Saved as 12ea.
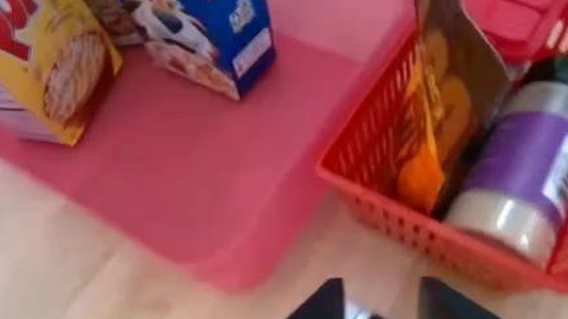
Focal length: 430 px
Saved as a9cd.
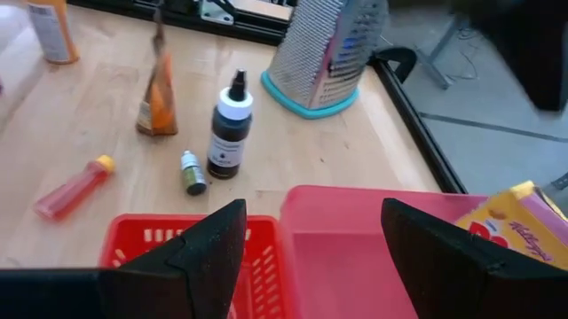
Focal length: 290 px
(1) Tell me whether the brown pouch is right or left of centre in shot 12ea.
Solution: Right
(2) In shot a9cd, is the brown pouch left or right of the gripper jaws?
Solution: Left
